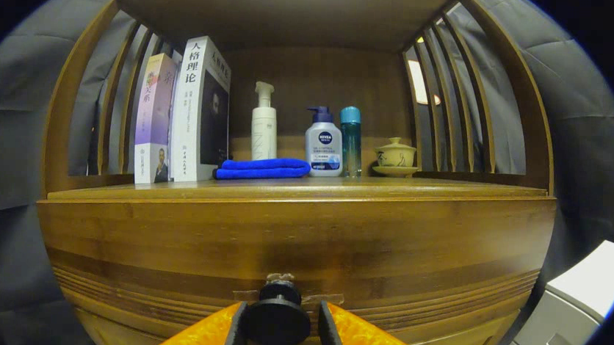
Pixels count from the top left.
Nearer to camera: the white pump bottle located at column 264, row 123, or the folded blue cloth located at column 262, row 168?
folded blue cloth
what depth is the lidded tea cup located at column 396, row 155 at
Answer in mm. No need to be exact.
421
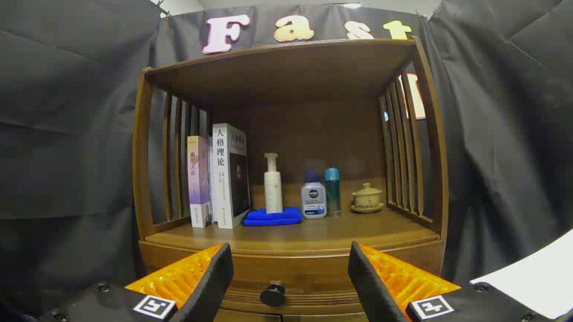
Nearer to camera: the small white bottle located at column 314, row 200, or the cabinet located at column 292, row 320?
cabinet
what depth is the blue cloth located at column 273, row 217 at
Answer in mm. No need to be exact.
557
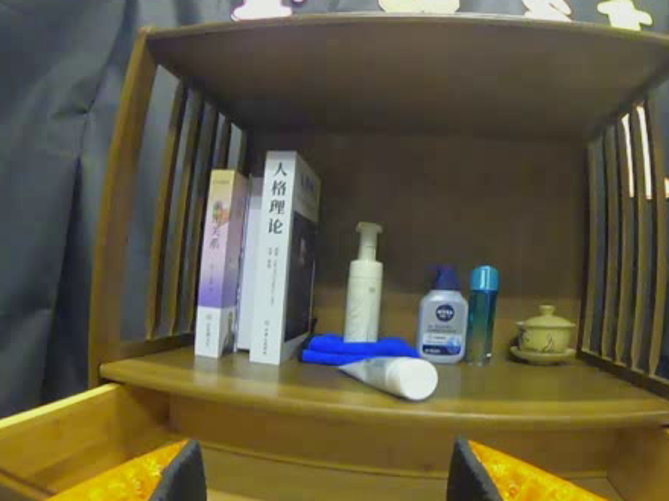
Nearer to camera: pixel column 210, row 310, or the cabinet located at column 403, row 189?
pixel column 210, row 310
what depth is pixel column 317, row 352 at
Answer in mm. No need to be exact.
563
